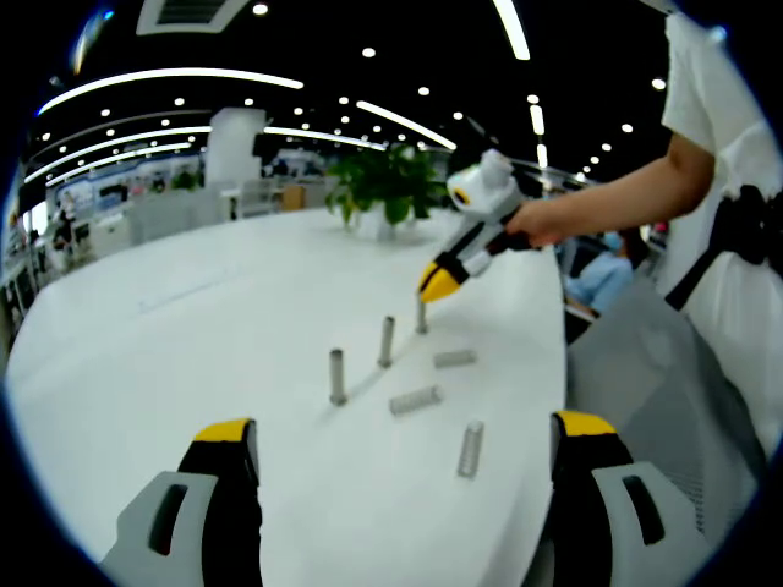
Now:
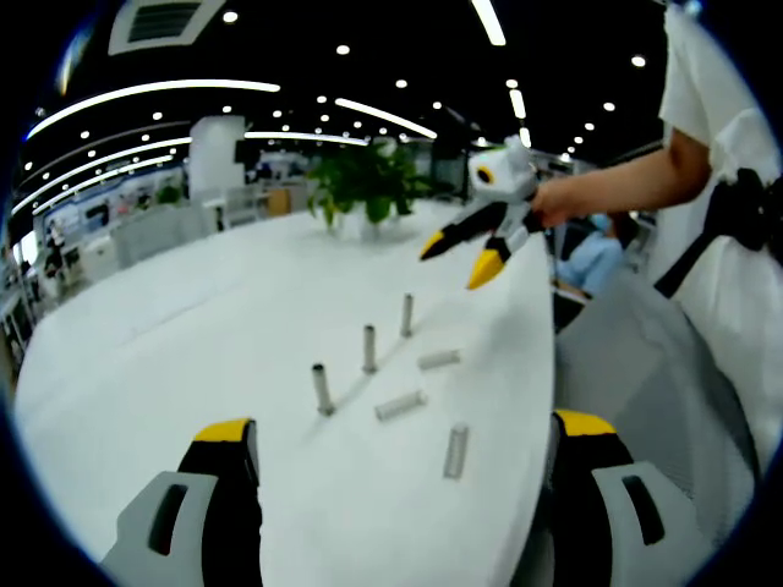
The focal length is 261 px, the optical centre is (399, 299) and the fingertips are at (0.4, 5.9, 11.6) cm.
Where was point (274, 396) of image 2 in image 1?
[284, 383]
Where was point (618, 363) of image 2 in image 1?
[628, 373]
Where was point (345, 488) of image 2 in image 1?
[355, 481]
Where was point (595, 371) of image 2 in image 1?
[605, 379]
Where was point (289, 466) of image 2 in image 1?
[296, 455]
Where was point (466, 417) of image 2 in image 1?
[482, 416]
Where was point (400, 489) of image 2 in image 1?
[412, 485]
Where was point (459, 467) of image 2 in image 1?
[473, 466]
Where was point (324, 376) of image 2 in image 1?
[342, 362]
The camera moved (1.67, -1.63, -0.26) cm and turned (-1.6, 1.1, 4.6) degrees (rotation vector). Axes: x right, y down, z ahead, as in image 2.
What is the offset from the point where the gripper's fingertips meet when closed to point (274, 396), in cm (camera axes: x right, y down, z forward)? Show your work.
Match in image 1: (284, 383)
Lens distortion: too large to triangulate
Depth by eye: about 23.6 cm
Right of the camera: about -13.0 cm
Down from the camera: about 10.1 cm
Offset = (right, down, depth) - fingertips = (-13.0, 10.1, 23.6) - (0.4, 5.9, 11.6) = (-13.4, 4.2, 12.0) cm
Would the fingertips close on that exact spot? no
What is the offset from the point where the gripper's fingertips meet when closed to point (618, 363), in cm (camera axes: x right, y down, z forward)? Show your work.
Match in image 1: (628, 373)
Lens distortion: too large to triangulate
Depth by eye: about 21.2 cm
Right of the camera: about 25.0 cm
Down from the camera: about 7.3 cm
Offset = (right, down, depth) - fingertips = (25.0, 7.3, 21.2) - (0.4, 5.9, 11.6) = (24.6, 1.4, 9.6) cm
Would the fingertips close on that exact spot? no
